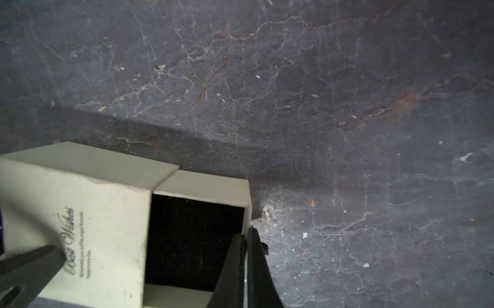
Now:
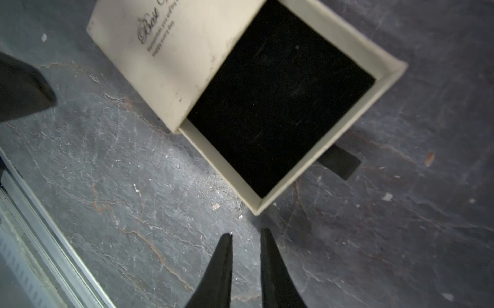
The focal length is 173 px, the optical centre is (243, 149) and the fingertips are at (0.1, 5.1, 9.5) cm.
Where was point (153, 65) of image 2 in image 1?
[92, 284]
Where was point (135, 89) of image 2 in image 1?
[89, 305]
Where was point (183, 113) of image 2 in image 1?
[138, 302]
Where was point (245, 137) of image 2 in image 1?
[194, 268]
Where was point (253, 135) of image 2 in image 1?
[198, 264]
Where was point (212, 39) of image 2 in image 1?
[128, 249]
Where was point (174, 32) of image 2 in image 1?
[94, 257]
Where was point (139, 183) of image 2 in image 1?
out of view
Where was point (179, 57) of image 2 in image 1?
[110, 270]
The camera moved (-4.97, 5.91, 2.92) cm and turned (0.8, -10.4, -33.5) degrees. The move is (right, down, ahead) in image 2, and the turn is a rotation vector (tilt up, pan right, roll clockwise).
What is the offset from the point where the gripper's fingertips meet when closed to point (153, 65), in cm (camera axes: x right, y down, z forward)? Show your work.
Same point in image 1: (92, 284)
Lens distortion: small, but non-square pixels can throw off triangulation
Estimated depth ≈ 8.6 cm
Right of the camera ≈ -4.5 cm
Down from the camera ≈ -3.9 cm
From the fingertips = (right, down, depth) - fingertips = (-4.5, -3.9, 8.6) - (0.1, 5.1, 9.5) = (-4.6, -9.0, -0.9) cm
Between the fingers? no
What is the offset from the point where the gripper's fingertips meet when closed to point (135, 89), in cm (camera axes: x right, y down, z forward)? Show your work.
Same point in image 1: (89, 305)
Lens distortion: small, but non-square pixels can throw off triangulation
Estimated depth ≈ 9.1 cm
Right of the camera ≈ -5.6 cm
Down from the camera ≈ -2.9 cm
From the fingertips = (right, down, depth) - fingertips = (-5.6, -2.9, 9.1) - (0.1, 5.1, 9.5) = (-5.7, -8.0, -0.4) cm
Between the fingers? no
